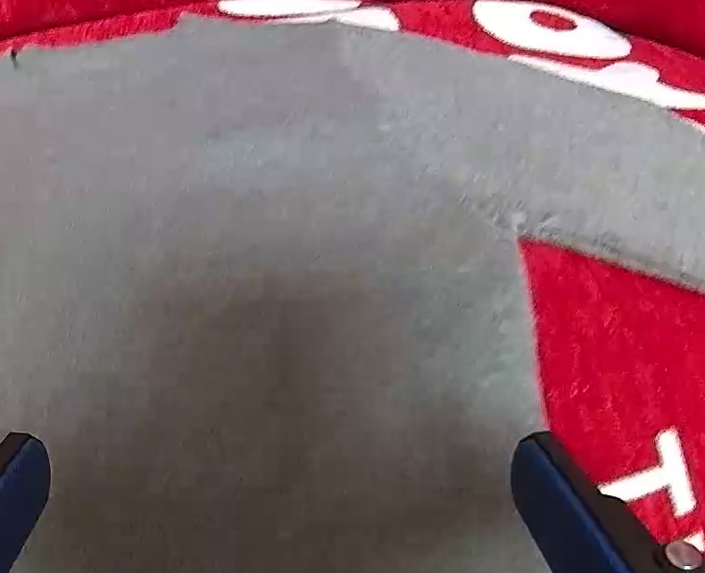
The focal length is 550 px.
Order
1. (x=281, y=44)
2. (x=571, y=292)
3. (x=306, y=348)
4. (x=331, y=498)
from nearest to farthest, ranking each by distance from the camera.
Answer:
(x=331, y=498), (x=306, y=348), (x=571, y=292), (x=281, y=44)

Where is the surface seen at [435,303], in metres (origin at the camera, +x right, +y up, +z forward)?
(0.028, -0.006, 0.185)

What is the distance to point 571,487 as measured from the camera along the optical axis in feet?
0.305

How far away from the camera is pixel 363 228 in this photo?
19.9 cm

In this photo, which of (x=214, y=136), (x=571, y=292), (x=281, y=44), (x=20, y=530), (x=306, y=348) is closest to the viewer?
(x=20, y=530)

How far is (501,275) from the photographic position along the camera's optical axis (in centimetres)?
18.9

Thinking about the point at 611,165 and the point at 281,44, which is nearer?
the point at 611,165

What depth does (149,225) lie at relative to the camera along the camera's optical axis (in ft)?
0.656

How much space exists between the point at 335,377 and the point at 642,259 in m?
0.142

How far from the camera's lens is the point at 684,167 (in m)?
0.252

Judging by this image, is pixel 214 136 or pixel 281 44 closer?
pixel 214 136

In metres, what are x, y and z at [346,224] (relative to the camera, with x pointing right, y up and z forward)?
(-0.002, 0.022, 0.199)

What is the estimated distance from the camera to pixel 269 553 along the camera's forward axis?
14.1 centimetres

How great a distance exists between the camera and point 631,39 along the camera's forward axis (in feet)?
1.216

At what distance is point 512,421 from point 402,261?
0.221 feet

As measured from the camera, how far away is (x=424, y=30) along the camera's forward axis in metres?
0.329

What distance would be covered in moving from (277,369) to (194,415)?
0.030 metres

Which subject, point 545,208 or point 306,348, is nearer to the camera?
point 306,348

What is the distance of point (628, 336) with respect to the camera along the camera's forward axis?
0.192 meters

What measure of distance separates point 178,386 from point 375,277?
76 millimetres

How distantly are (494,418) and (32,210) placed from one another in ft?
0.667

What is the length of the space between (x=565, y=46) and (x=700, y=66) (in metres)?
0.154

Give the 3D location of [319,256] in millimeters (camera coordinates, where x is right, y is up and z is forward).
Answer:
(-11, 11, 194)
